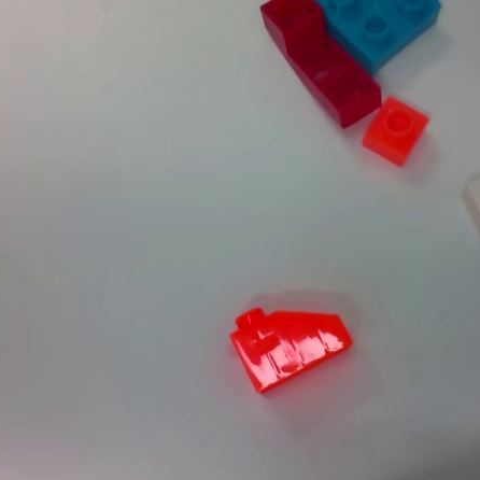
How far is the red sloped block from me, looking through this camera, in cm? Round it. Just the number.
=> 19
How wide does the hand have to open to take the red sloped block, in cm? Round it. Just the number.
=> 2
